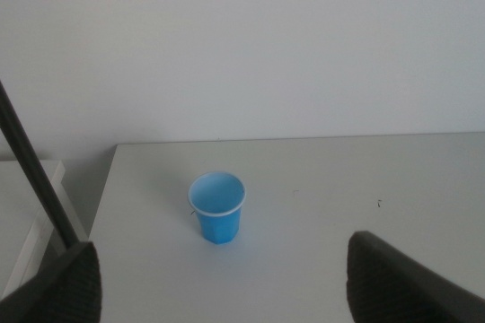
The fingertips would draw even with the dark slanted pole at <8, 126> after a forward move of 29.7 cm.
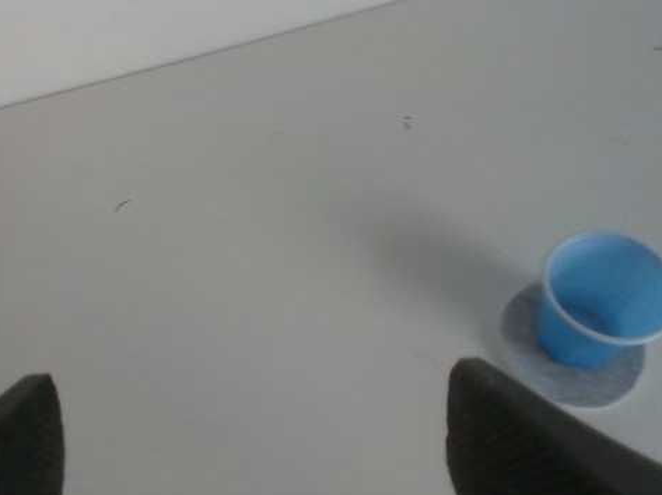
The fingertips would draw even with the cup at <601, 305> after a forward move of 26.0 cm.
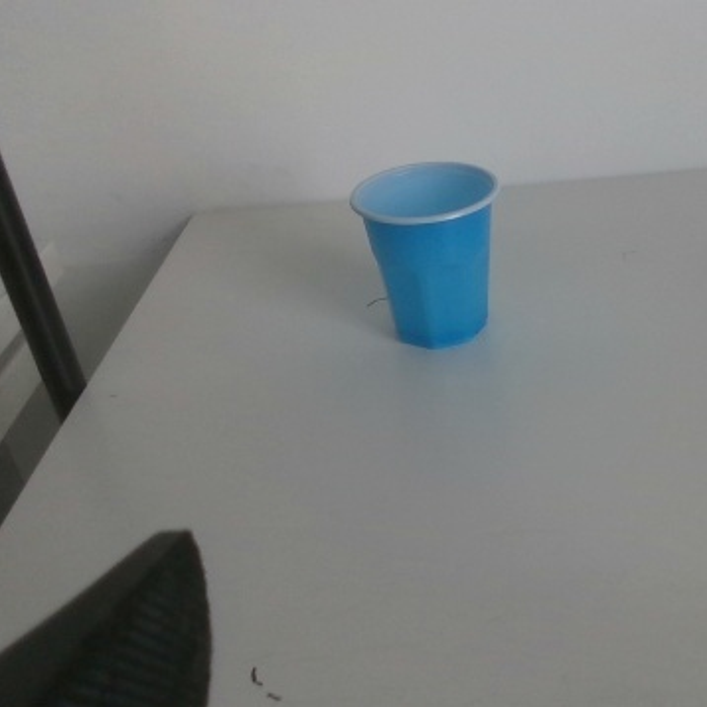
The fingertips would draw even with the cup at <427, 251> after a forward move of 30.5 cm.
